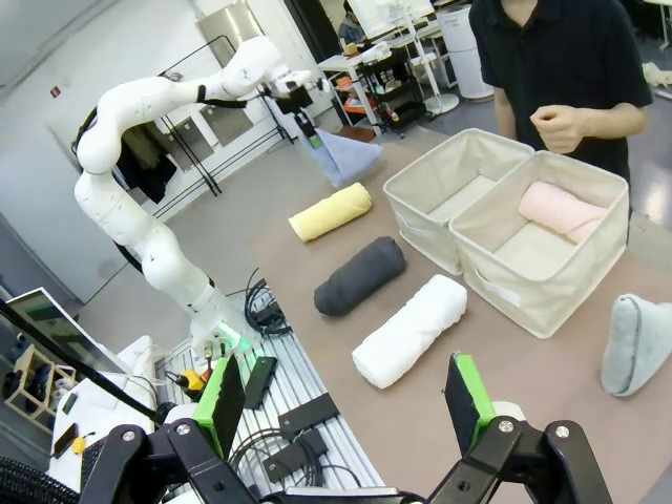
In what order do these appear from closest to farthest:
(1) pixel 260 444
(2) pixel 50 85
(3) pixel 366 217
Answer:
(1) pixel 260 444
(3) pixel 366 217
(2) pixel 50 85

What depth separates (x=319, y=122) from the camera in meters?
4.162

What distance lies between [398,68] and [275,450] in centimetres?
326.3

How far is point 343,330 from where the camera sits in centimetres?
75.9

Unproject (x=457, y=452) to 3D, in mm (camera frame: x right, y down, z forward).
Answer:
(170, 281, 494)

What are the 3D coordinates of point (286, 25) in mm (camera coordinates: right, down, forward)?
(-604, -2571, 3616)

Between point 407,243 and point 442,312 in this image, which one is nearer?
point 442,312

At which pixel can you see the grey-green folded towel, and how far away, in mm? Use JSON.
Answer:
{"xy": [635, 341], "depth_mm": 353}

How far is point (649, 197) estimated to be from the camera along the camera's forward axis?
156.4 cm

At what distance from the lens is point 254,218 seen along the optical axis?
123.66 inches

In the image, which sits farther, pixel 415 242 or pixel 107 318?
pixel 107 318

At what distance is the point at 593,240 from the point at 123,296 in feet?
12.568

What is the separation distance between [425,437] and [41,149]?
430.3cm

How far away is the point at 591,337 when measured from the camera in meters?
0.512

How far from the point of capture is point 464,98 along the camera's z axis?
3174 mm

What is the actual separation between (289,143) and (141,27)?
2114mm

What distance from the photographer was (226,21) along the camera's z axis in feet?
10.953

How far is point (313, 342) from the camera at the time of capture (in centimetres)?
76.9
